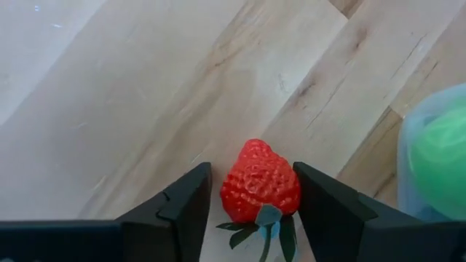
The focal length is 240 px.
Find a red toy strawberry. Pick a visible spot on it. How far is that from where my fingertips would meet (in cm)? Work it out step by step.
Where the fingertips would meet: at (256, 174), depth ~ 11.0 cm
Red toy strawberry: at (261, 188), depth ~ 8.9 cm
Ahead = object depth - fingertip depth = 8.9 - 11.0 = -2.1 cm
Right of the fingertips ~ 0.0 cm
Down from the fingertips ~ 0.2 cm
Straight-line distance = sqrt(ahead**2 + right**2 + down**2) = sqrt((-2.1)**2 + 0.0**2 + 0.2**2) = 2.1 cm
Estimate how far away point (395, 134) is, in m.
0.12
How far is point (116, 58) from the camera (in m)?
0.11
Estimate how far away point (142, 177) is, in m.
0.11
